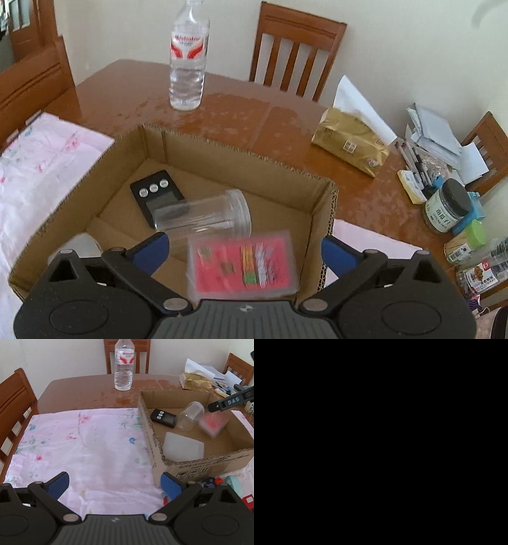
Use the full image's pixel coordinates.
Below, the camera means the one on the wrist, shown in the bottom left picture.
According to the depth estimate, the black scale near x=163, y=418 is 37.6 centimeters from the camera.
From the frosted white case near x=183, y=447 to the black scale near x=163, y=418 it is 13.0 centimeters.
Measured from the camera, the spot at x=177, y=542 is 4.6 centimeters away.
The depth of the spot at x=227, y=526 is 4.8 centimeters.
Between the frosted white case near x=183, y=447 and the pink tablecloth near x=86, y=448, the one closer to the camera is the frosted white case.
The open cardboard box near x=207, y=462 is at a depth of 22.3 centimeters.
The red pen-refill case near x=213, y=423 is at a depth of 32.7 centimeters.
